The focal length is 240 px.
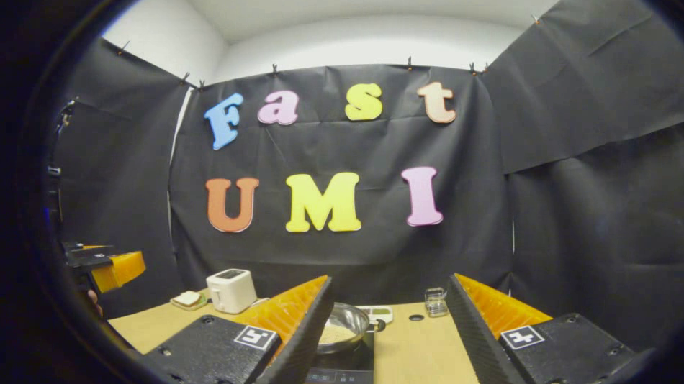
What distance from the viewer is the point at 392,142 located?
1.11m

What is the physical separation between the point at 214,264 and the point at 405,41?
8.055ft

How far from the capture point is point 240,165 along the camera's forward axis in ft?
3.91

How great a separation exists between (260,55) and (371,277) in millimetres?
2564

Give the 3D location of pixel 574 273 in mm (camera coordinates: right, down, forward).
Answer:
(785, 343, 445)

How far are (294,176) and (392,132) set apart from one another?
1.815 feet

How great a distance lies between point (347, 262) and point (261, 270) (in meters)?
0.46

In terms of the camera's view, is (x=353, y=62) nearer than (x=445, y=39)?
Yes

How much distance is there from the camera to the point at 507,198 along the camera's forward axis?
35.71 inches

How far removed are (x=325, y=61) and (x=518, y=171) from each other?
4.505 ft

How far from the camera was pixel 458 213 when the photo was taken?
0.99 m

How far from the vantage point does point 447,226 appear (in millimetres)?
988

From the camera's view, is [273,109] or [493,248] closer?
[493,248]

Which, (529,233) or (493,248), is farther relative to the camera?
(493,248)

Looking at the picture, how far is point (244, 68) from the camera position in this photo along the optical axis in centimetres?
199.2

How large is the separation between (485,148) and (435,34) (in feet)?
5.46

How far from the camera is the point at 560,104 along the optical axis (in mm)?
501

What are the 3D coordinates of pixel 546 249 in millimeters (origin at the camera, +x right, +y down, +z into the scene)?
(790, 269, 621)

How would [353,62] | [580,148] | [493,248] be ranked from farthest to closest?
[353,62]
[493,248]
[580,148]

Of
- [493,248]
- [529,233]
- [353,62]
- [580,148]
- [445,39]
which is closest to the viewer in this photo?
[580,148]

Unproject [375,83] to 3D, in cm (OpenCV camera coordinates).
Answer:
(16.7, -71.1, 119.8)

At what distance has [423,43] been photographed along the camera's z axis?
1.62m

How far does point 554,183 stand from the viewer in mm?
599
